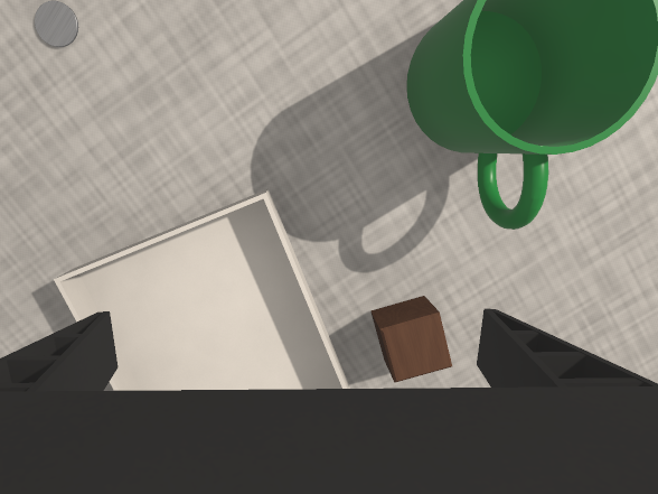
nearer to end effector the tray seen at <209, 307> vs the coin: tray
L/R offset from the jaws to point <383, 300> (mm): 55 right
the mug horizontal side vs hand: right
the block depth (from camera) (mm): 273
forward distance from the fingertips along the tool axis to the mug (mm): 181
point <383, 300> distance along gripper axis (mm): 171
